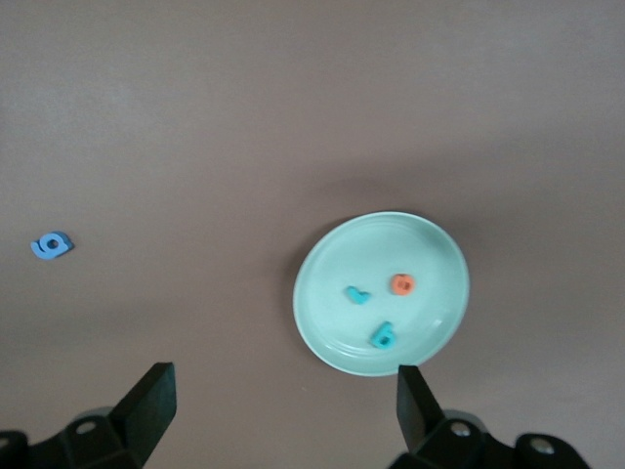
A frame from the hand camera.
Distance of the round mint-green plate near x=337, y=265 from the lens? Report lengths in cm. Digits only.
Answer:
42.2
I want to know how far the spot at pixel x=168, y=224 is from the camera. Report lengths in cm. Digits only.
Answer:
39.9
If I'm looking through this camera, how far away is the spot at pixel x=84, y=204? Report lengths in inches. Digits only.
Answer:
15.1
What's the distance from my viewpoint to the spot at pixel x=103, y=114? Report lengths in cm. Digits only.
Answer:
36.4
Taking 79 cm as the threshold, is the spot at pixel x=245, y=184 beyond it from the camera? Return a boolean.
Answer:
false
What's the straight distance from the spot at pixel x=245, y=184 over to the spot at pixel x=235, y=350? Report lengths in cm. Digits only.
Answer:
19.7
